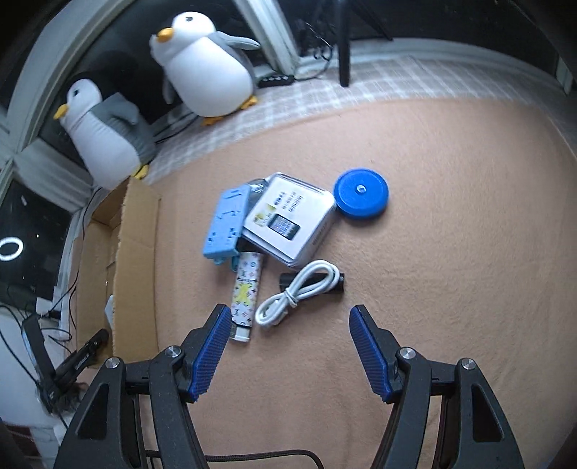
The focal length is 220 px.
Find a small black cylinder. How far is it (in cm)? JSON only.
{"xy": [339, 287], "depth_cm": 16.5}
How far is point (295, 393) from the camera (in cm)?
15.9
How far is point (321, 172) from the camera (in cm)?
21.6
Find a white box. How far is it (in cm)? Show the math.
Position in the image: (286, 220)
Edges: (271, 255), (308, 183)
Apparent size = sqrt((308 - 271)**2 + (255 - 183)**2) = 81 px
Actual size ~ 7.0 cm
Distance = focal length * actual size / apparent size = 220 * 7.0 / 81 = 19.0 cm
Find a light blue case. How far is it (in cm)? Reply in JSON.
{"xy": [227, 225], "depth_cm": 19.4}
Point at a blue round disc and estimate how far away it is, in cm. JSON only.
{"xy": [362, 197], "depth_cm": 17.9}
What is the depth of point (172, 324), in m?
0.22
